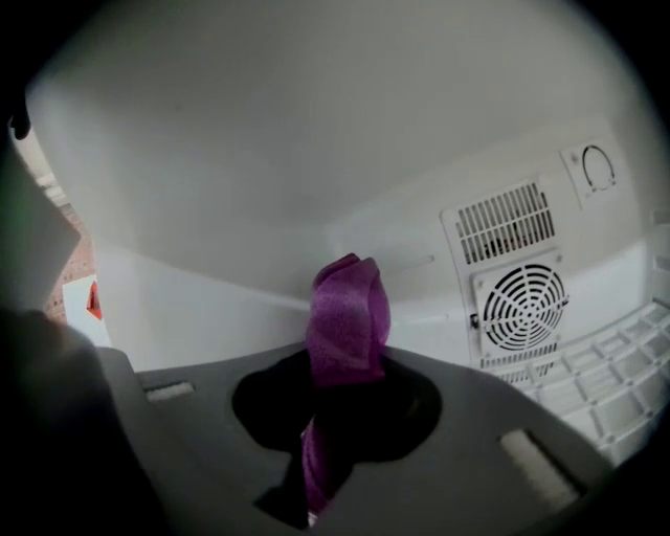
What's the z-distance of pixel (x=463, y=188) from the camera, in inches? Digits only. 3.7
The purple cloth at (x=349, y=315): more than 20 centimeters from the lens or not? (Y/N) N.
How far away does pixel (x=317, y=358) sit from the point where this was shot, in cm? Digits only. 8.1
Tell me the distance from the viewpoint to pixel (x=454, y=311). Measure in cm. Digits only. 11.6
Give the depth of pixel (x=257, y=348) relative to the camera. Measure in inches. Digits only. 4.0
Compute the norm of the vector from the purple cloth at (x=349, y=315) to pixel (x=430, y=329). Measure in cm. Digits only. 9.3
